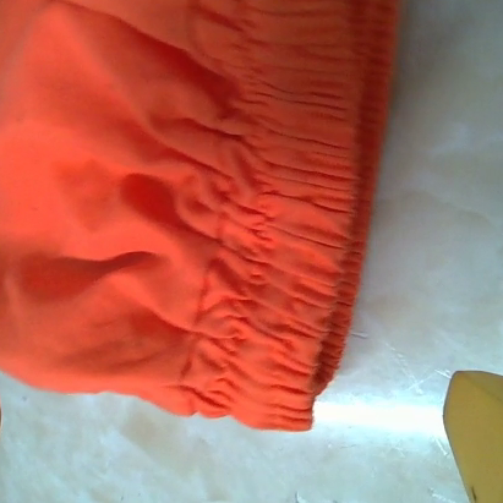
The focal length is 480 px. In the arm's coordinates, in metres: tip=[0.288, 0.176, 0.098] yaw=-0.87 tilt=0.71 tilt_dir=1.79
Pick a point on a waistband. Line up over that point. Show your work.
Waistband: at (317, 234)
Where the gripper would land: (325, 325)
Gap right in the image ~ -0.004 m
Gap up in the image ~ 0.025 m
Image right, in the arm's axes = (cos(yaw), sin(yaw)) = (cos(-0.87), sin(-0.87)) = (0.645, -0.764)
Image up, in the arm's axes = (-sin(yaw), cos(yaw)) = (0.764, 0.645)
Move = gap right * image right + gap up * image up = -0.004 * (0.645, -0.764) + 0.025 * (0.764, 0.645) = (0.017, 0.019) m
Goal = tip + move = (0.288, 0.176) + (0.017, 0.019) = (0.305, 0.195) m
Distance to move = sqrt(0.017**2 + 0.019**2) = 0.025 m
Lined up before the move (within 0.02 m)? 0.025 >= 0.02, so no
